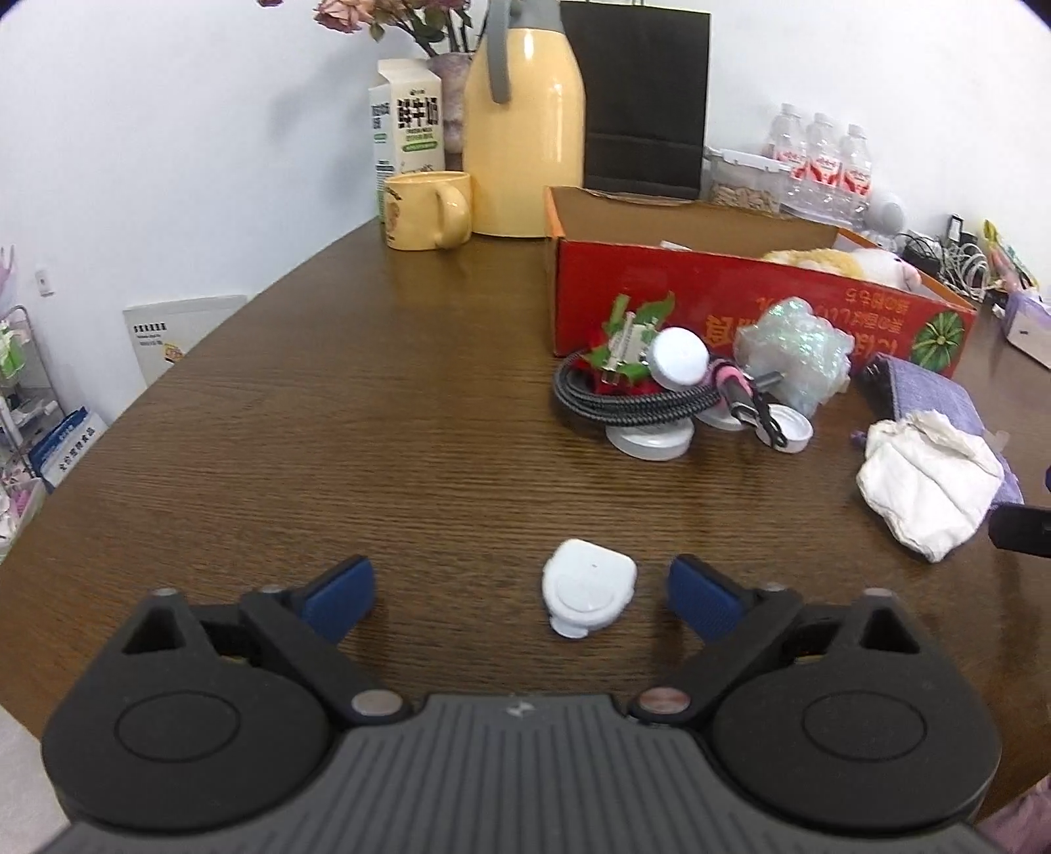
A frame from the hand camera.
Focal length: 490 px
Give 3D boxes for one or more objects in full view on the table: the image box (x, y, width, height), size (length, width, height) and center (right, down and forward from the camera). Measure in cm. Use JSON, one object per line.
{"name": "small white plastic object", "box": [542, 539, 95, 100], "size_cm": [2.7, 2.6, 1.6], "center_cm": [1.8, 5.4, 14.7]}

